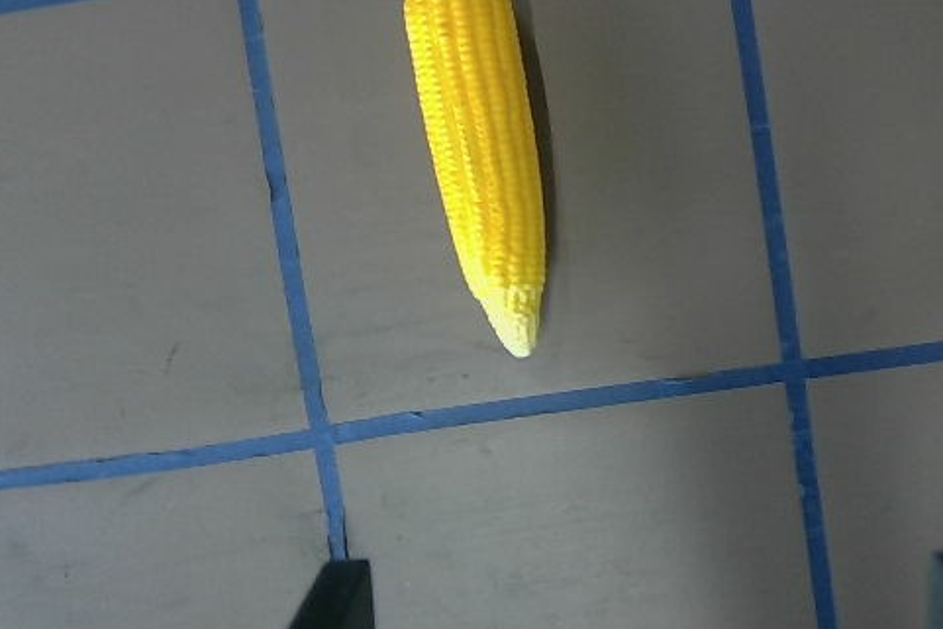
**Question:** How far off are the gripper fingertips from the corn near (x=459, y=12)?
A) 2.7 in
B) 4.4 in
C) 11.4 in
D) 7.1 in
**Answer:** C

